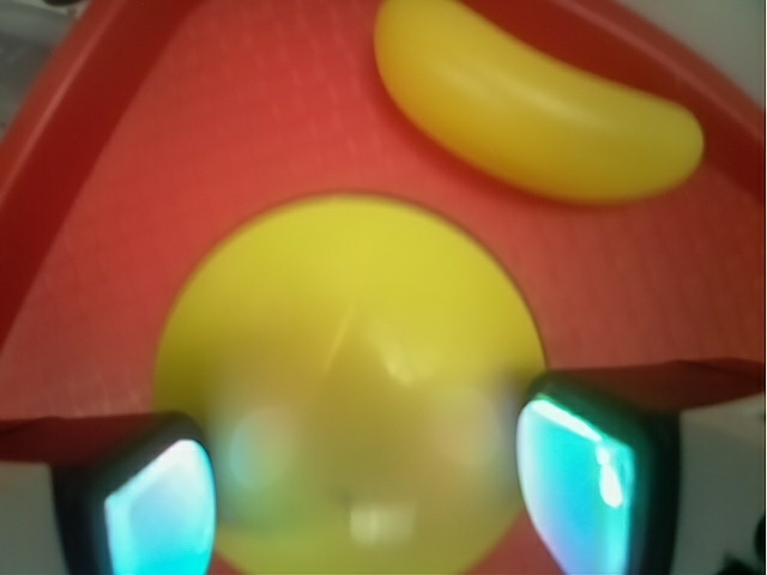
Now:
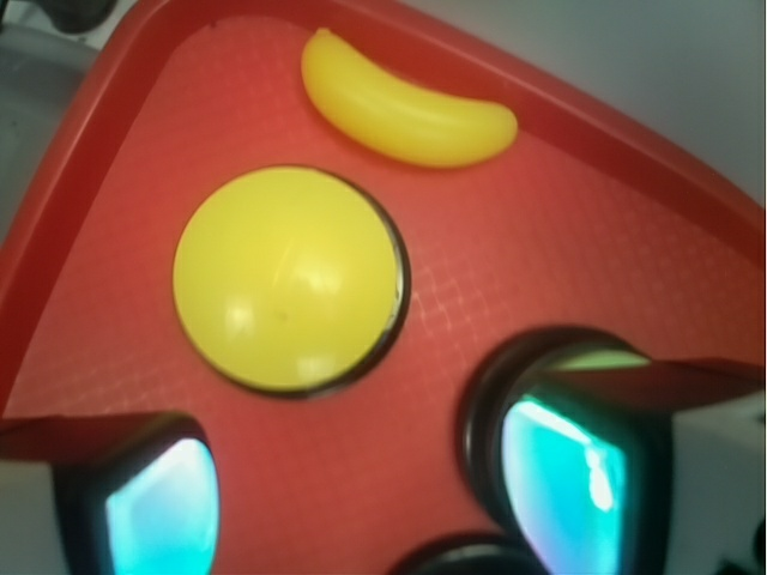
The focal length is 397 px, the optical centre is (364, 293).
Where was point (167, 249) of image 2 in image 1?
[157, 311]
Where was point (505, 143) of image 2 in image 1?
[685, 169]
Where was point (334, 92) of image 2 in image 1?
[429, 76]
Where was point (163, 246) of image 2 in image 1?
[152, 305]
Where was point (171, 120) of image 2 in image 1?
[175, 116]
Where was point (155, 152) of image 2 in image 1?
[147, 163]
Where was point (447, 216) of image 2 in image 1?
[587, 274]
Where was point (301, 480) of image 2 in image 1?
out of view
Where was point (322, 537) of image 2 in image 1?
out of view
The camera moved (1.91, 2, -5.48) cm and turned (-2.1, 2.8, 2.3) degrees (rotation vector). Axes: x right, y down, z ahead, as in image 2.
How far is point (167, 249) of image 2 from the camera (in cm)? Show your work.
Same point in image 1: (157, 311)
Lens distortion: small
With the camera's turn undone = (157, 311) rotated by (2.1, -2.8, -2.3) degrees = (133, 306)
Shift in y = 306 - 249 = 57 px
Pixels from centre = 306 - 293 = 13 px
Depth = (focal length · move down - pixels from centre · move ahead) / shift = (397 · 2 - 13 · (-5.48)) / 57 = (794 - (-71.24)) / 57 = 865.24 / 57 = 15.2 cm
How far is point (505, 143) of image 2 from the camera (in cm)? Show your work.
Same point in image 1: (685, 169)
Lens distortion: too large to triangulate
Depth by eye ≈ 14.6 cm
